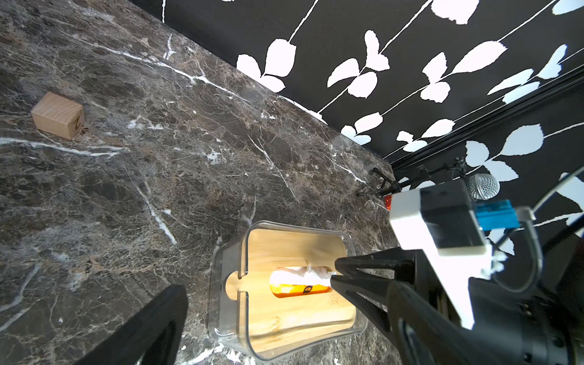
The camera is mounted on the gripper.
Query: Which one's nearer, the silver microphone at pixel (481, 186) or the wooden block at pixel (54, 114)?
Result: The wooden block
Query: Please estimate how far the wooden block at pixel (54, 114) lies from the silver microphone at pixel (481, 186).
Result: 669 mm
